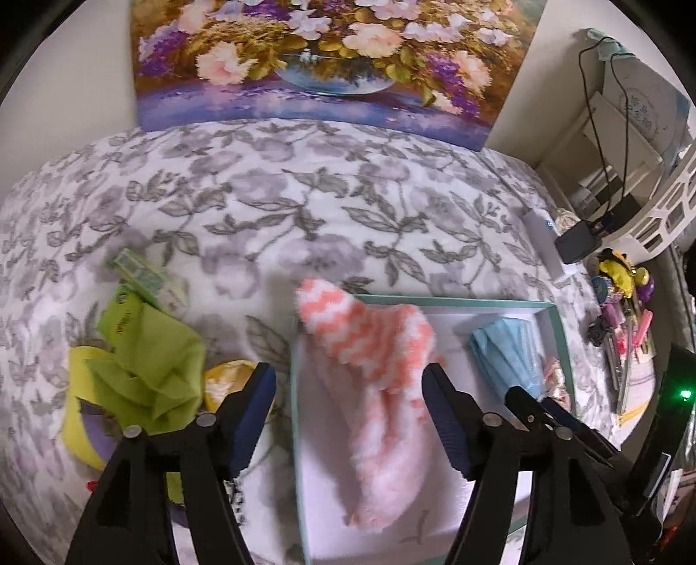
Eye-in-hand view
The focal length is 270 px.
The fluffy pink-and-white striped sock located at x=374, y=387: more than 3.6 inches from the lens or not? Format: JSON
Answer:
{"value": true}
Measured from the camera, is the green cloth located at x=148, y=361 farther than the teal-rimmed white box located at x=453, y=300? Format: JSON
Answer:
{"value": false}
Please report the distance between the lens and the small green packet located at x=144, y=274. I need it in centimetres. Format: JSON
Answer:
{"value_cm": 15.6}
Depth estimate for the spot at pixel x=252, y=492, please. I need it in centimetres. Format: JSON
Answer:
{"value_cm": 15.4}
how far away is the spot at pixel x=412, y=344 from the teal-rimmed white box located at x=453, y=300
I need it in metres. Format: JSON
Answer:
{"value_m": 0.097}
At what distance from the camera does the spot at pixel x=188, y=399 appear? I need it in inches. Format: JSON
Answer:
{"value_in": 5.8}
